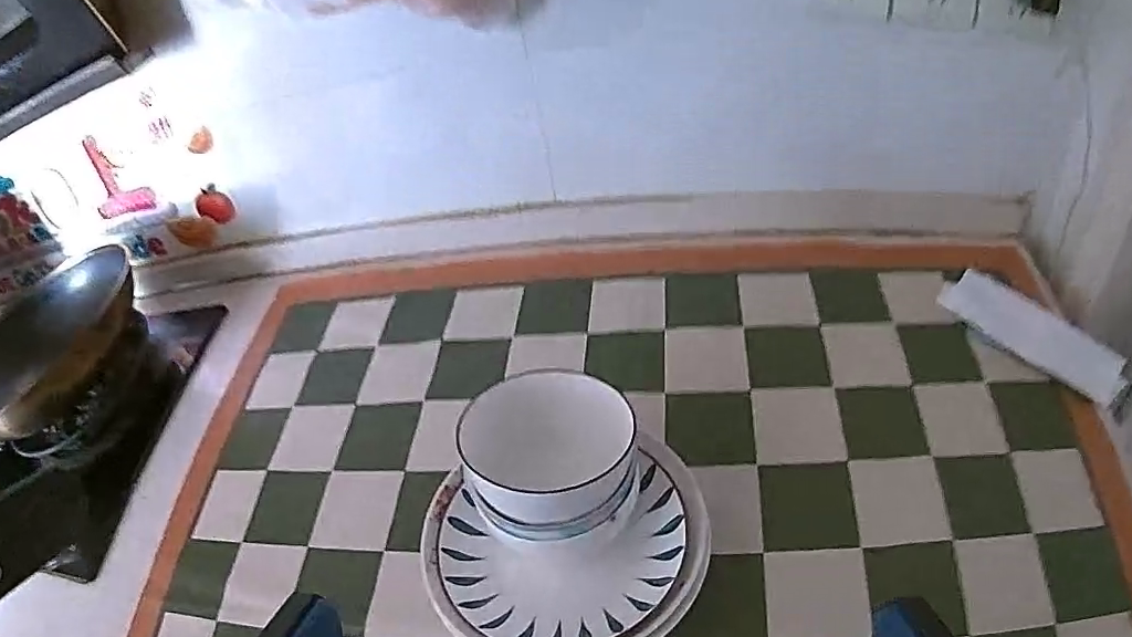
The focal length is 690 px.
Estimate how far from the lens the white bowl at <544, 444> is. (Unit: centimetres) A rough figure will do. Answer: 43 cm.
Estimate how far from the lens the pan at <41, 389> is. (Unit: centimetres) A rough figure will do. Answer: 52 cm.
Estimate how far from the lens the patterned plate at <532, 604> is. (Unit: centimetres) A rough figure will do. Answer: 46 cm.
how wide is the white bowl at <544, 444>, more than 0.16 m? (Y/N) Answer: N
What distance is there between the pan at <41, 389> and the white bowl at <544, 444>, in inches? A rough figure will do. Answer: About 22 in.
